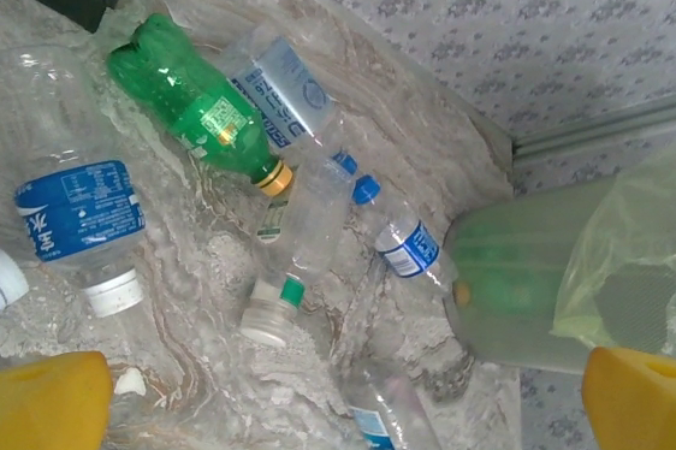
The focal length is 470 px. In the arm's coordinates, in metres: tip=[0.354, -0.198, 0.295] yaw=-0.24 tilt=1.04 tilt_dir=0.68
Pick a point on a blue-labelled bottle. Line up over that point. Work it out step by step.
Blue-labelled bottle: at (79, 217)
Going straight down, the gripper lands at: (10, 356)
Offset right in the picture ≈ 0.006 m
Offset up in the picture ≈ 0.075 m
Picture right, in the arm's axes = (cos(yaw), sin(yaw)) = (cos(-0.24), sin(-0.24)) = (0.971, -0.238)
Picture up, in the arm's axes = (-sin(yaw), cos(yaw)) = (0.238, 0.971)
Move = offset right × picture right + offset up × picture up = 0.006 × (0.971, -0.238) + 0.075 × (0.238, 0.971) = (0.024, 0.071) m
Goal = tip + move = (0.354, -0.198) + (0.024, 0.071) = (0.378, -0.127) m
Distance to move = √(0.024² + 0.071²) = 0.075 m
Lined up before the move (within 0.02 m)? 0.075 ≥ 0.02, so no
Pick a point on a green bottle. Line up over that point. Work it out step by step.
Green bottle: at (194, 108)
Going straight down, the gripper lands at: (10, 356)
Offset right in the picture ≈ 0.070 m
Offset up in the picture ≈ 0.168 m
Picture right, in the arm's axes = (cos(yaw), sin(yaw)) = (cos(-0.24), sin(-0.24)) = (0.971, -0.238)
Picture up, in the arm's axes = (-sin(yaw), cos(yaw)) = (0.238, 0.971)
Move = offset right × picture right + offset up × picture up = 0.070 × (0.971, -0.238) + 0.168 × (0.238, 0.971) = (0.108, 0.146) m
Goal = tip + move = (0.354, -0.198) + (0.108, 0.146) = (0.462, -0.052) m
Distance to move = √(0.108² + 0.146²) = 0.182 m
Lined up before the move (within 0.02 m)? 0.182 ≥ 0.02, so no
